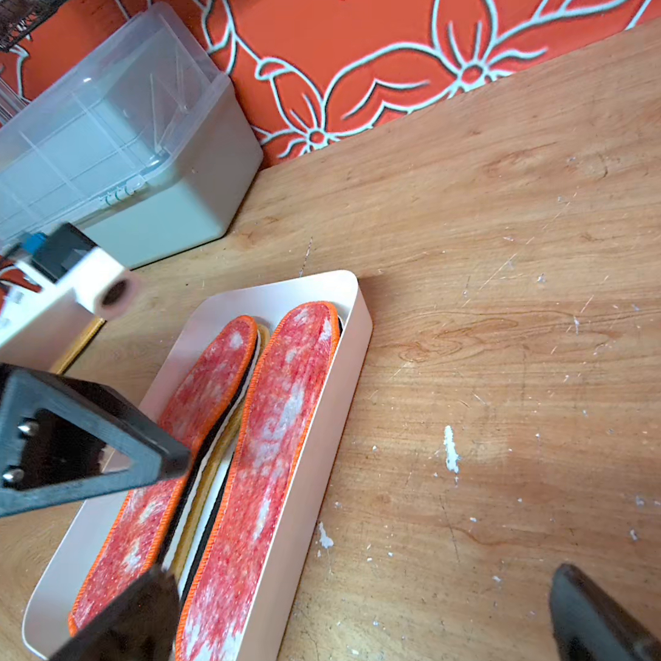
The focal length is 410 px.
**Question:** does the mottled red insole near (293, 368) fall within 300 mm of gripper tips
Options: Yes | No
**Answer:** Yes

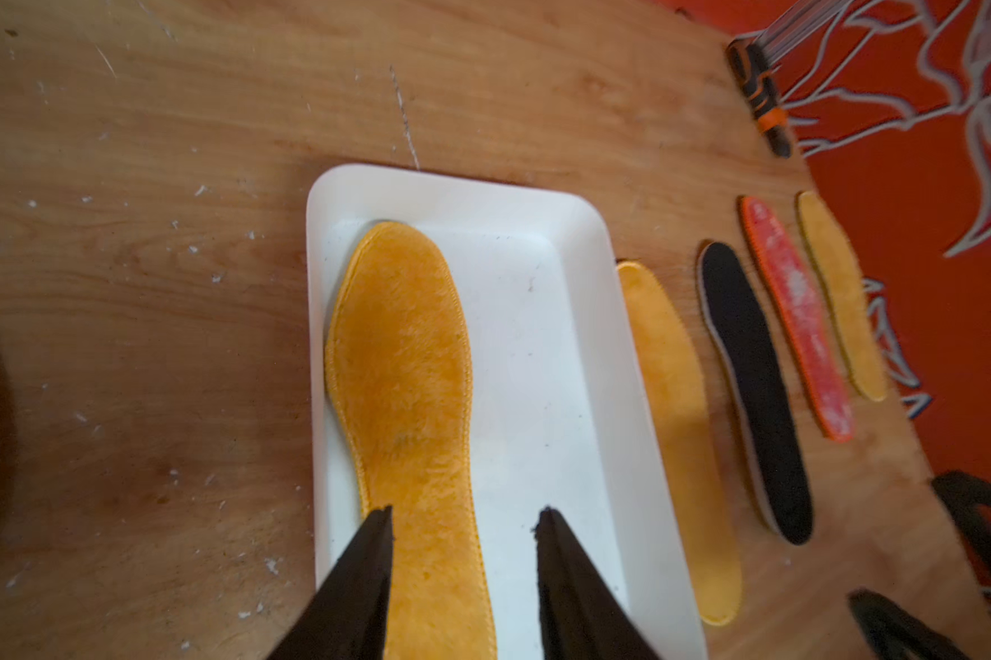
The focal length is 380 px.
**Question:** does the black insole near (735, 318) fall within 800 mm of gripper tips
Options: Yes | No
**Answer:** Yes

